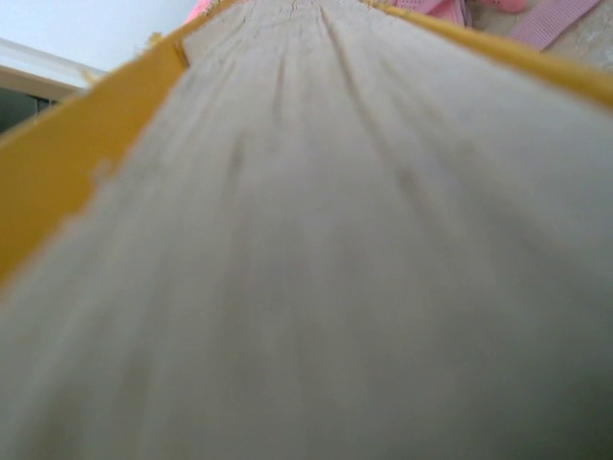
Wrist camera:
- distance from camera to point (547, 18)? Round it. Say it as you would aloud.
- twenty-two centimetres
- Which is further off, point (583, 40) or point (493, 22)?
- point (493, 22)
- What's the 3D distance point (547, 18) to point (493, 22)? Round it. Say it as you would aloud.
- three centimetres
